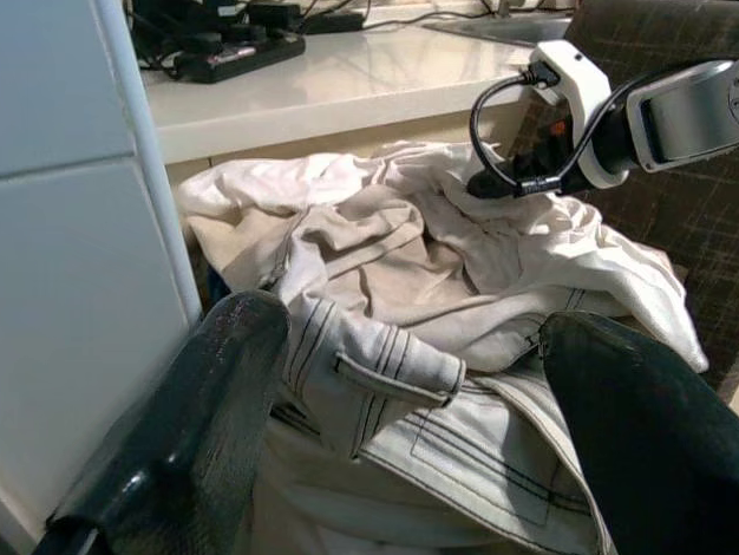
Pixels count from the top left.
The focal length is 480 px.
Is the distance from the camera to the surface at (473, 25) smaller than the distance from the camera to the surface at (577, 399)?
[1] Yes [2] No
[2]
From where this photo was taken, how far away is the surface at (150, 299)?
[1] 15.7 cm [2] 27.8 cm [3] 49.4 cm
[2]
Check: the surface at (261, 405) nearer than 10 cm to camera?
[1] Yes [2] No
[1]
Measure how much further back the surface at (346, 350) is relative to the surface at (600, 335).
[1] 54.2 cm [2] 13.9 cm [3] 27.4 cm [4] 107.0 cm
[2]
